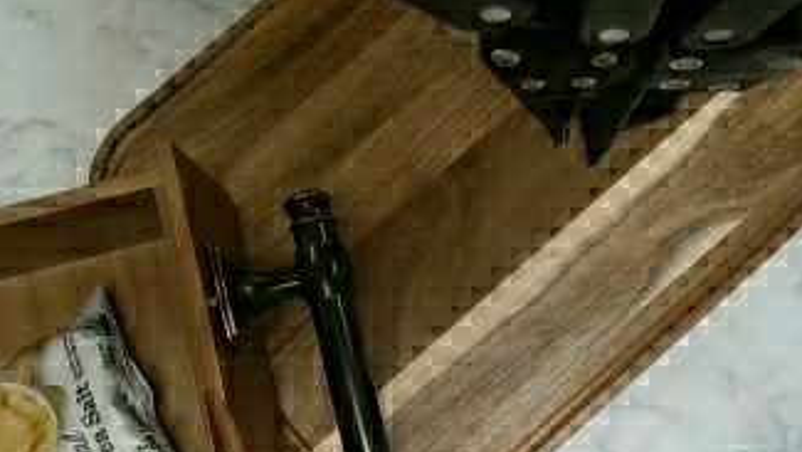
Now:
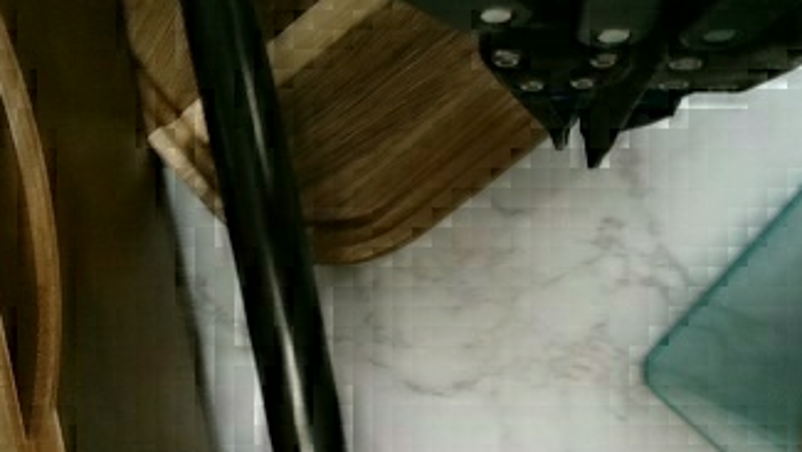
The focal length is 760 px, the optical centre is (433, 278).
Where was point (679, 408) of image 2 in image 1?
out of view
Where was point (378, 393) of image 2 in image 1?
out of view
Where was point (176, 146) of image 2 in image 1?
out of view
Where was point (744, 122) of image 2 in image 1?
[682, 432]
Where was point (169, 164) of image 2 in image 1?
out of view
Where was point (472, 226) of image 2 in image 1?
out of view
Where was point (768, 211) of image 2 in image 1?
out of view
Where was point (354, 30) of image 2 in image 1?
[424, 389]
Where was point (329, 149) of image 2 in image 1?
out of view
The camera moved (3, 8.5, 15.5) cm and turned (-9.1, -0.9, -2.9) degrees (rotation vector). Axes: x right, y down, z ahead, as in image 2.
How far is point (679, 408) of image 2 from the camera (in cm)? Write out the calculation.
Same point in image 1: out of view, so can't triangulate
Depth by eye ≈ 27.1 cm
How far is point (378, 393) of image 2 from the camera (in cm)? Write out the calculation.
Same point in image 1: out of view, so can't triangulate
Depth by eye ≈ 29.6 cm
